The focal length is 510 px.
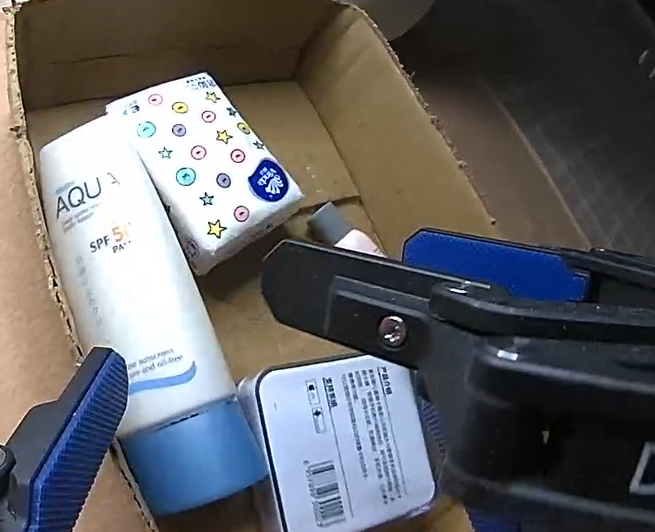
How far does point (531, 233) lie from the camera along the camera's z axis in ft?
1.141

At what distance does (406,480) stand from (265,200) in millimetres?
123

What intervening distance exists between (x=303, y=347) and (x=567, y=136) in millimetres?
382

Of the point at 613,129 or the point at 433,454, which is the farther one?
the point at 613,129

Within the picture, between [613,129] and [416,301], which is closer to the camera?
[416,301]

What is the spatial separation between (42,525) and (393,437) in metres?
0.143

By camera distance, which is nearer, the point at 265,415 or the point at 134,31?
the point at 265,415

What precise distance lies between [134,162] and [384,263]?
0.368ft

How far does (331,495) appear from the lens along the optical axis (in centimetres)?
16.5

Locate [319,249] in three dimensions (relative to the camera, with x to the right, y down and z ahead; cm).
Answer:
(-0.2, -0.4, 11.4)

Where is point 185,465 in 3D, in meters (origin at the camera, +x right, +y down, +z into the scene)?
(-0.043, 0.064, 0.146)

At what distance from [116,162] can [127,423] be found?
93 millimetres

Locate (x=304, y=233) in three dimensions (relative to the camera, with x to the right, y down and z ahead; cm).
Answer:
(-1.1, -1.5, 23.9)

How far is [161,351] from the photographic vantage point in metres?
0.152

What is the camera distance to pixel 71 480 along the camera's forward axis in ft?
0.258

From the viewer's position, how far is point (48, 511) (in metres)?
0.068

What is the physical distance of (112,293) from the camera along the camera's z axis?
156mm

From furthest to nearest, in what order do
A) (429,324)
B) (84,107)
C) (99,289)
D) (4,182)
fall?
(84,107) > (4,182) > (99,289) > (429,324)

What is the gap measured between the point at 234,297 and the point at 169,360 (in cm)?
6.2

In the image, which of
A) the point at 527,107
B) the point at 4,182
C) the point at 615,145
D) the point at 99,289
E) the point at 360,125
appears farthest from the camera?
the point at 615,145

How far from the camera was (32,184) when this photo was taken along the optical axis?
0.128 metres

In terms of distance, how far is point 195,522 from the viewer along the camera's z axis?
0.165 metres

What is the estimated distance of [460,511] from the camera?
0.213m
